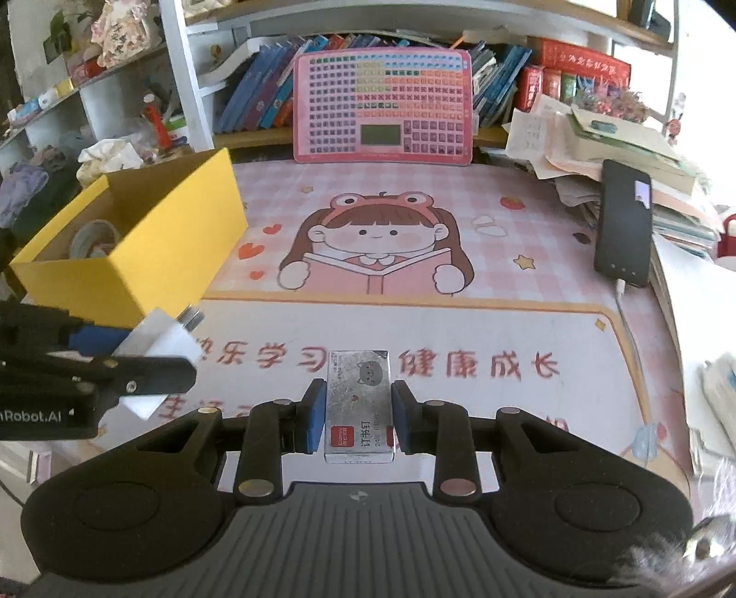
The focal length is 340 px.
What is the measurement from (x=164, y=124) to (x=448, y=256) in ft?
2.396

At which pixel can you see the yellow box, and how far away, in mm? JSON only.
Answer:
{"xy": [151, 244], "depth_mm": 263}

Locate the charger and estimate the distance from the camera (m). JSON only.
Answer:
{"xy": [160, 349], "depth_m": 0.149}

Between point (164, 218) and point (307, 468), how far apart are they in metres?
0.247

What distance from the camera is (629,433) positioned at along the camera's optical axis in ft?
0.655

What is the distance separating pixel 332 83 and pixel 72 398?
1.998 feet

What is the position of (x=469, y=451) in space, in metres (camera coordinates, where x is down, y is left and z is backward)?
(0.032, -0.025, -0.068)

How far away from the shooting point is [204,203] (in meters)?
0.338

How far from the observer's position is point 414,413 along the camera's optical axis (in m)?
0.099

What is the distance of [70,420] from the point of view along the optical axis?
0.287ft

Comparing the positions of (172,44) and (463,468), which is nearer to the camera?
(463,468)

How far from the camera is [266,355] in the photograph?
0.291 metres

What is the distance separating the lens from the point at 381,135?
54.1 cm

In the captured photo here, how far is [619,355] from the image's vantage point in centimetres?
25.2

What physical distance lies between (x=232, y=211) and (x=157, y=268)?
0.497 feet

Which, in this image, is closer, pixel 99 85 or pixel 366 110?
pixel 366 110

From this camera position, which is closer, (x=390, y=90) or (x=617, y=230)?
(x=617, y=230)

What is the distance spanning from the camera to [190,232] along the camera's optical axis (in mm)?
319

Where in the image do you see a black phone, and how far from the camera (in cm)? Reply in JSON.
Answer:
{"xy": [623, 221], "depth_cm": 30.6}

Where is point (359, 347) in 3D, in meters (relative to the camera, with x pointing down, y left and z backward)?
(0.034, -0.003, -0.291)

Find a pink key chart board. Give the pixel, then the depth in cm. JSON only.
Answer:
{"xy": [384, 106], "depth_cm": 52.0}
